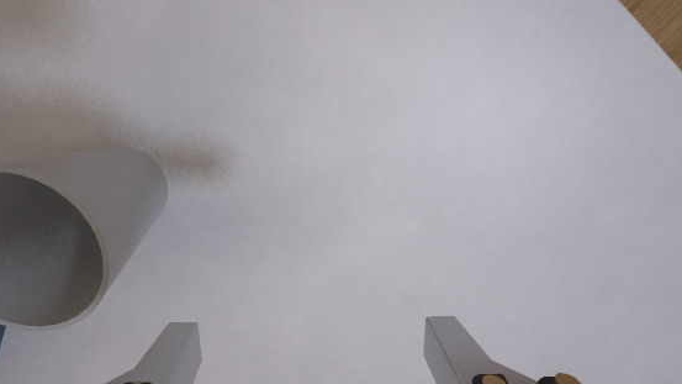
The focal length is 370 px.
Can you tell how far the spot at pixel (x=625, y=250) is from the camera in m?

~0.283 m

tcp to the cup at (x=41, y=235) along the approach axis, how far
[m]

~0.124 m

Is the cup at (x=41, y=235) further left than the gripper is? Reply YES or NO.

YES

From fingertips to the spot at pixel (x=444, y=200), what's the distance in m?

~0.198 m

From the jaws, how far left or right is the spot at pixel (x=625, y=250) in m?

0.240 m to the right

